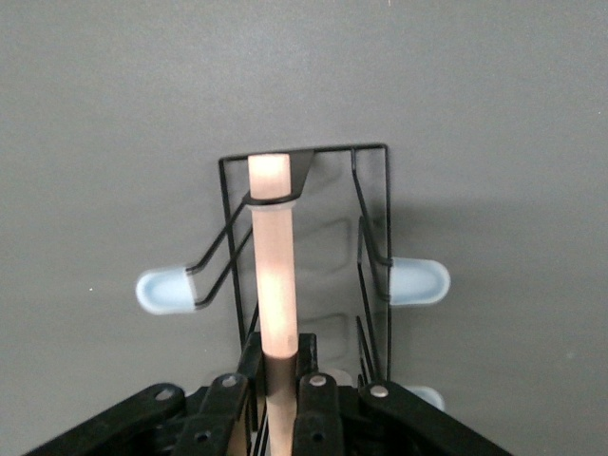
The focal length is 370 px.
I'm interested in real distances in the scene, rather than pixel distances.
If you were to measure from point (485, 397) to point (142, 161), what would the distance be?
367 mm

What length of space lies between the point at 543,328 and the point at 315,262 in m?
0.207

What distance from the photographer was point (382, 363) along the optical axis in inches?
13.10

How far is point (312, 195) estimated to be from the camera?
0.299m

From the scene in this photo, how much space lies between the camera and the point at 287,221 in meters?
0.126

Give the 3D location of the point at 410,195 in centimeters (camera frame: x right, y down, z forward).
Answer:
(8.3, -3.0, 29.5)

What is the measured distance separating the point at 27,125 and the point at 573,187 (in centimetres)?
44.0

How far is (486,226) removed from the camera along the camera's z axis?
0.977ft

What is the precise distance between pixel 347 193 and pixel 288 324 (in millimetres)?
178

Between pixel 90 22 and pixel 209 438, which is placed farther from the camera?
pixel 90 22

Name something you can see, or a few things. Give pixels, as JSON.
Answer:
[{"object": "pale-blue-tipped pegs", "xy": [169, 290]}]

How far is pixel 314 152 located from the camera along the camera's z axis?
290 millimetres

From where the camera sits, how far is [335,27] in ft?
0.878

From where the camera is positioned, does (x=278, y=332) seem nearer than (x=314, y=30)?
Yes

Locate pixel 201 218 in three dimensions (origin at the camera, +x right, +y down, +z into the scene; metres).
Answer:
(-0.088, -0.012, 0.308)

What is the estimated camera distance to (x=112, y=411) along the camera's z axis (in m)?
0.103

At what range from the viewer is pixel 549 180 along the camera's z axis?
287 mm

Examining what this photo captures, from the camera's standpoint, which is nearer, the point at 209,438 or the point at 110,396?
the point at 209,438
